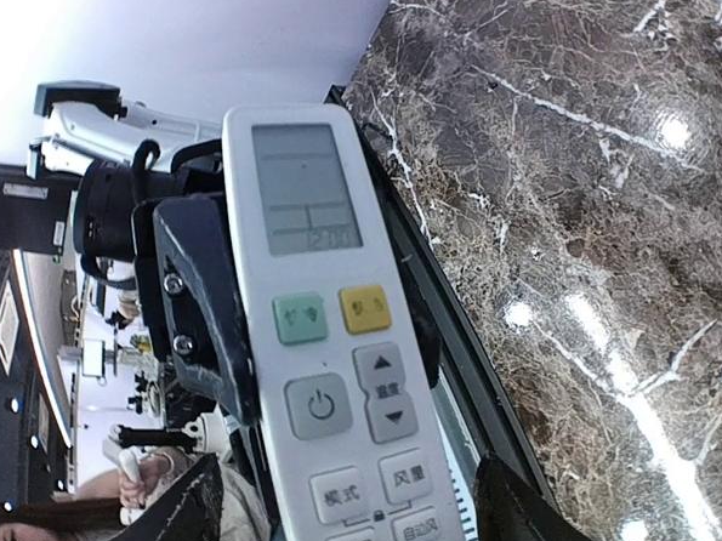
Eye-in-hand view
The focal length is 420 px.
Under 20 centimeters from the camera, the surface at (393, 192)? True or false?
False.
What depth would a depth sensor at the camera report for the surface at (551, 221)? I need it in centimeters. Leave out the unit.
32.1
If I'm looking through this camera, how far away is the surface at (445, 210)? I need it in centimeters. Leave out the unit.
43.6
